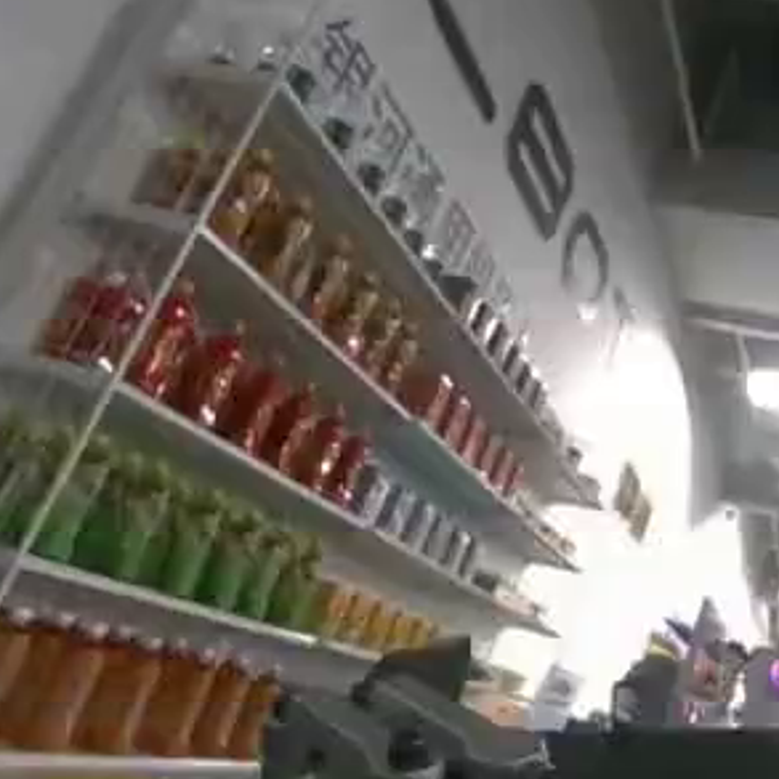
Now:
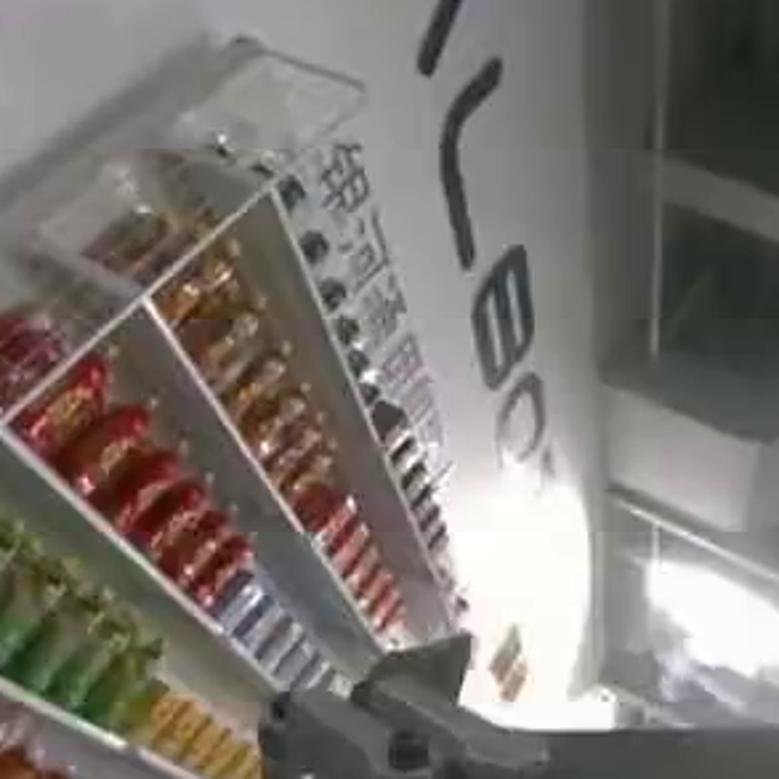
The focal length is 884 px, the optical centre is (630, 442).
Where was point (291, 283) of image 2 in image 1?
[329, 176]
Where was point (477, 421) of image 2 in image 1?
[542, 273]
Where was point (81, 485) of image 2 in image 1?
[203, 418]
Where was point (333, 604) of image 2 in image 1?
[457, 479]
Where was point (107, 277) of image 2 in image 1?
[160, 217]
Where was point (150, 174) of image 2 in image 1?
[163, 104]
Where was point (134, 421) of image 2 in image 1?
[229, 348]
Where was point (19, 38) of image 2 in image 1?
out of view
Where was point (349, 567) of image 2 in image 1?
[462, 441]
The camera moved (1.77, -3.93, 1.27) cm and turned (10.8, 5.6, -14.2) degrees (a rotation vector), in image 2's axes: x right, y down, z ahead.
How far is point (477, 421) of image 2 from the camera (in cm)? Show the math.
In image 1: (542, 273)
Lens distortion: small
Without the rotation = (542, 273) rotated by (-10.8, -5.6, 14.2) degrees = (481, 412)
Shift in y = 412 − 421 = -9 px, too small to triangulate
Estimated depth ≈ 383.5 cm
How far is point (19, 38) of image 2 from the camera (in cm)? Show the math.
In image 1: out of view, so can't triangulate
Estimated depth ≈ 151.7 cm
